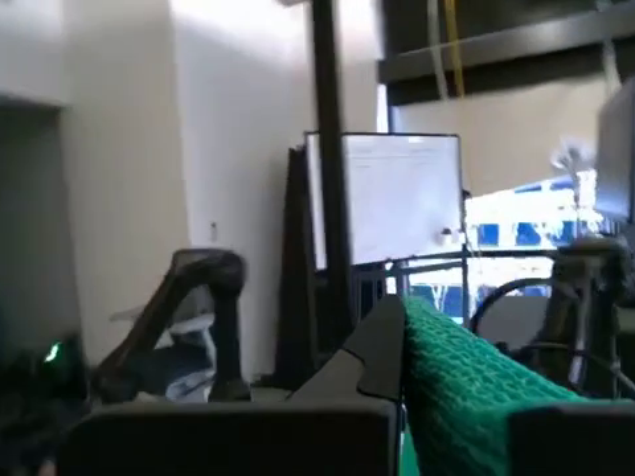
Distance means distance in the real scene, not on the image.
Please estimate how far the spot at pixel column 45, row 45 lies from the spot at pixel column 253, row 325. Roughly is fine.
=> Approximately 240 cm
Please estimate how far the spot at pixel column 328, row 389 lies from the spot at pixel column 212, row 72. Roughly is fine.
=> Approximately 316 cm
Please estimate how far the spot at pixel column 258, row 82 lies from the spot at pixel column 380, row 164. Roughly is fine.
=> Approximately 109 cm
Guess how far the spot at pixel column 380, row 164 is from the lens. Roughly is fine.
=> Approximately 301 cm
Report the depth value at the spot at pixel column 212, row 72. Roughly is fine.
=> Approximately 293 cm
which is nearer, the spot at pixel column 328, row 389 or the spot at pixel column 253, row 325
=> The spot at pixel column 328, row 389
